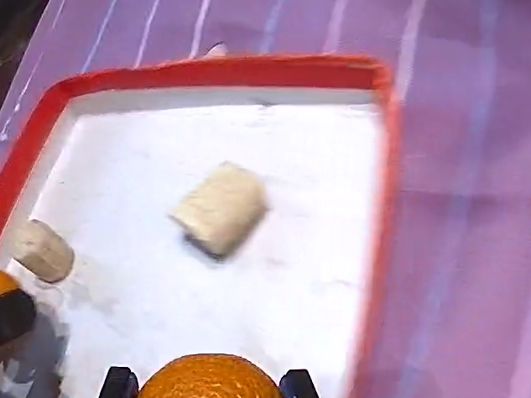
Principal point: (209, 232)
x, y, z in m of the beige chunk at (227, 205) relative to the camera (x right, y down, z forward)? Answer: [0.010, -0.017, 0.208]
